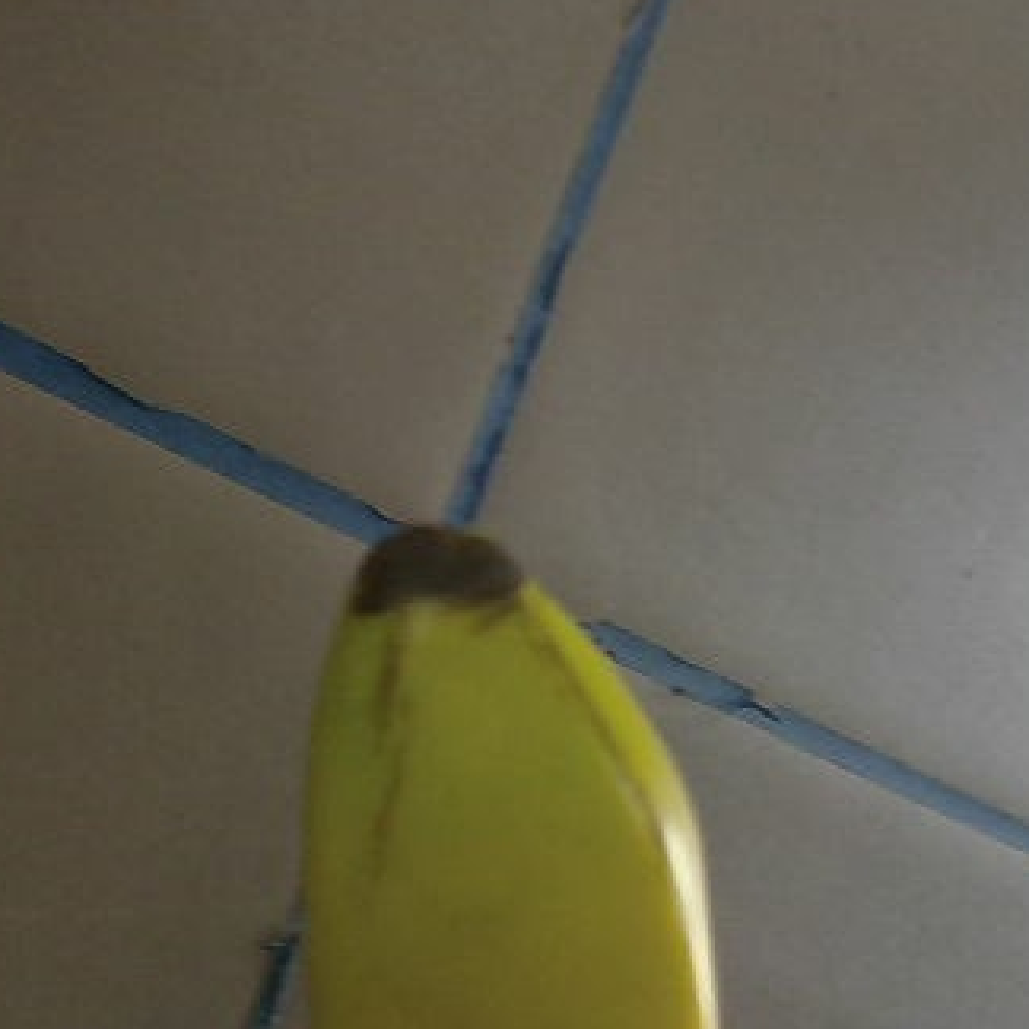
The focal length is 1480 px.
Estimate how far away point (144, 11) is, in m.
0.349
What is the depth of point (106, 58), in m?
0.346
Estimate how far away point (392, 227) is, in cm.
38.8
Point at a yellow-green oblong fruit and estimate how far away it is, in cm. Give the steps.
Location: (509, 903)
Edges: (306, 898), (699, 872)
Apparent size = sqrt((699 - 306)^2 + (898 - 872)^2) = 394 px
Physical size ≈ 4.4 cm
Depth = focal length * physical size / apparent size = 1480 * 4.4 / 394 = 16.5 cm
